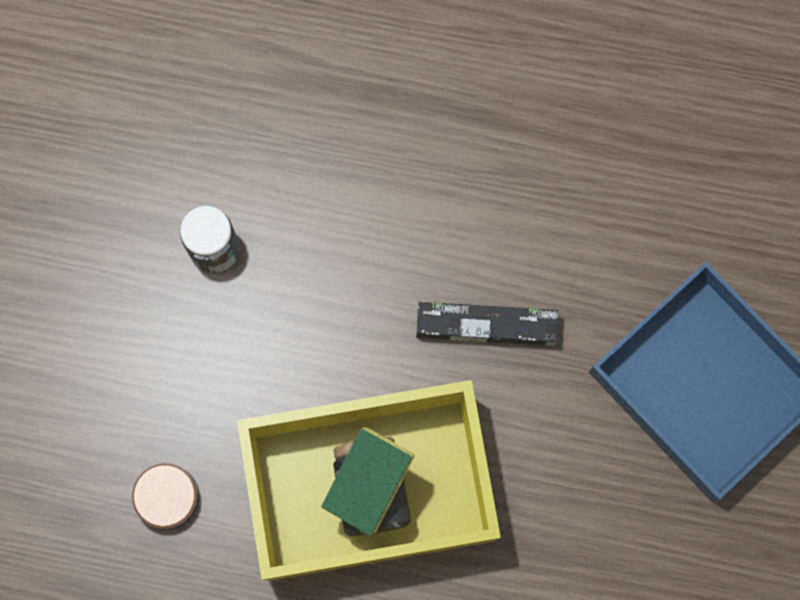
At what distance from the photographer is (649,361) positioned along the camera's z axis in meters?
2.163

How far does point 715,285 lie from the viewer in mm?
2161

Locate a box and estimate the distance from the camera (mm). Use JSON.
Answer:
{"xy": [487, 323], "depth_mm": 2134}

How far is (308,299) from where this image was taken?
2.179 m

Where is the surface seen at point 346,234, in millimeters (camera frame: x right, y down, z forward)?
(-73, -89, 2197)

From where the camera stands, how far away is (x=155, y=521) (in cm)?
208.7

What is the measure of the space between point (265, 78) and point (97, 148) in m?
0.251

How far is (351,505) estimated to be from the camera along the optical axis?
201.2cm

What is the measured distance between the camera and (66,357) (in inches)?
85.14

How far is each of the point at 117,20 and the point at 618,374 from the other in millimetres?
851

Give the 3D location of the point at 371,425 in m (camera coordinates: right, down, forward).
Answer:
(-0.038, 0.167, 2.145)

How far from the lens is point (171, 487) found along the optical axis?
2.096 meters

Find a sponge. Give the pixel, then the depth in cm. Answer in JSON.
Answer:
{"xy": [367, 481], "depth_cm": 200.7}

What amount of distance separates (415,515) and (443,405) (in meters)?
0.150

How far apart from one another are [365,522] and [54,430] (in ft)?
1.478

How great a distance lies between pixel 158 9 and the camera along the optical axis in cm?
225.6
